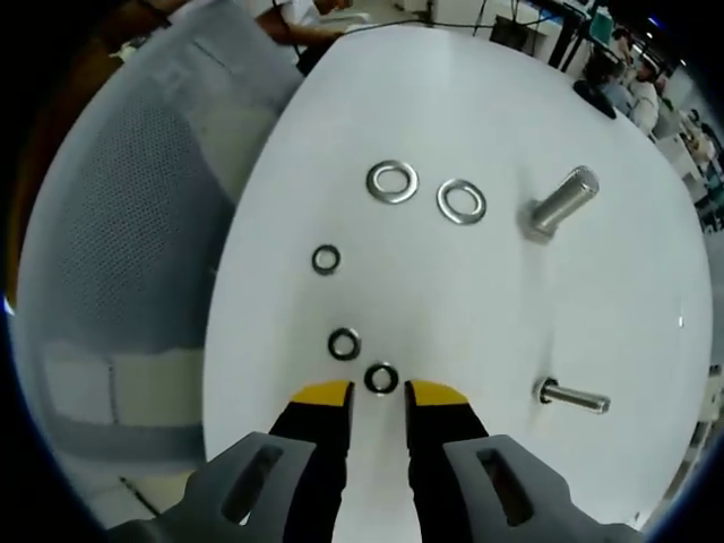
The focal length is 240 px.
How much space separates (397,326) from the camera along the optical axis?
13.2 centimetres

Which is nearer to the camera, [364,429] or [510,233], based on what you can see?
[364,429]

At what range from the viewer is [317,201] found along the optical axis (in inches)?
6.02

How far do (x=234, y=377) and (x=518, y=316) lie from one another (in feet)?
0.608

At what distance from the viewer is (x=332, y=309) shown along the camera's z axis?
13.6 centimetres

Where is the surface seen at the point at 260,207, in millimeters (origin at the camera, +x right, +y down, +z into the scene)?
(-79, -50, 155)

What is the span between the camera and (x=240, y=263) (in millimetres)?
146

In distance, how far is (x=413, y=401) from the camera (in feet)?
0.281

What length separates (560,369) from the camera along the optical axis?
0.118 m

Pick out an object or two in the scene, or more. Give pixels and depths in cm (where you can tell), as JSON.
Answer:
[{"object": "small bolt", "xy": [571, 397]}, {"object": "large bolt", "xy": [560, 204], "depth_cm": 10.3}]

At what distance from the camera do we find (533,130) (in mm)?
166

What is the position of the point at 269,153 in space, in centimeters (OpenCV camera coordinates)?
(-8.3, -10.2, 16.8)

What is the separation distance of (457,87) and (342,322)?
0.254 m

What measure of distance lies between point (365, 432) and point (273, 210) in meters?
0.155

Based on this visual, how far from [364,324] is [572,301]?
0.493 ft

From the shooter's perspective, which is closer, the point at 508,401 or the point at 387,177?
the point at 508,401

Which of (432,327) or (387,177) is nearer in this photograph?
(432,327)

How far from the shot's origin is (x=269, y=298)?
0.457 ft
